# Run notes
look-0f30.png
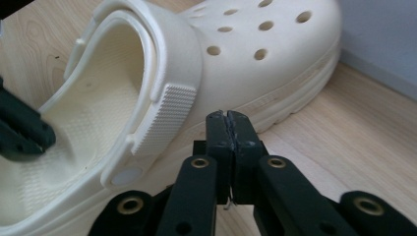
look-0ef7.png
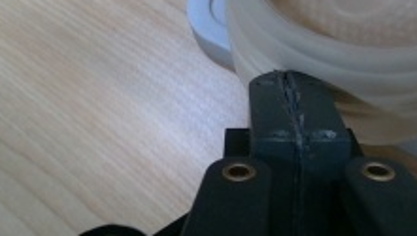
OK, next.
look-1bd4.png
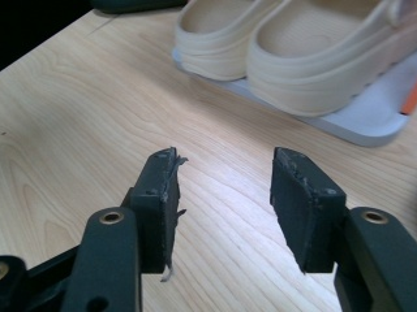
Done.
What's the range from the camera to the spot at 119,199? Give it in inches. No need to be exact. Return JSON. {"result_in": 9}
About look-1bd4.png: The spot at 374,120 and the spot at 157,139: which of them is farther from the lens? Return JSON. {"result": "spot at 157,139"}
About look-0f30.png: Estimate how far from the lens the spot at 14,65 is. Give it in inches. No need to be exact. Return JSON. {"result_in": 10}
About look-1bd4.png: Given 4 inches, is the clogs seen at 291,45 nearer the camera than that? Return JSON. {"result": false}
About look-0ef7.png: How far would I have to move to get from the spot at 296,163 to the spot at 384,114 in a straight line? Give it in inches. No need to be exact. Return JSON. {"result_in": 1}
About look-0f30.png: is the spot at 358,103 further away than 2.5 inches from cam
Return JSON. {"result": true}
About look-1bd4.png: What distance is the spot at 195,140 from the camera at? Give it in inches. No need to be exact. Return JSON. {"result_in": 10}
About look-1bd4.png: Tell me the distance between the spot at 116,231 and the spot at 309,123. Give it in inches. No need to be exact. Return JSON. {"result_in": 8}
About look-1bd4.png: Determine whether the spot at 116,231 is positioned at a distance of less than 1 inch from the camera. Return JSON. {"result": false}
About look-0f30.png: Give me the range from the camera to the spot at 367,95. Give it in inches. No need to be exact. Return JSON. {"result_in": 6}
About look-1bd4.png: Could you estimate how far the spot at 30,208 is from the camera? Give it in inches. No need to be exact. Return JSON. {"result_in": 10}
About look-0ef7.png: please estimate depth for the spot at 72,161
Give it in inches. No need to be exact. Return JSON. {"result_in": 7}
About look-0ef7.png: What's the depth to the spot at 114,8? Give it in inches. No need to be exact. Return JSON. {"result_in": 8}
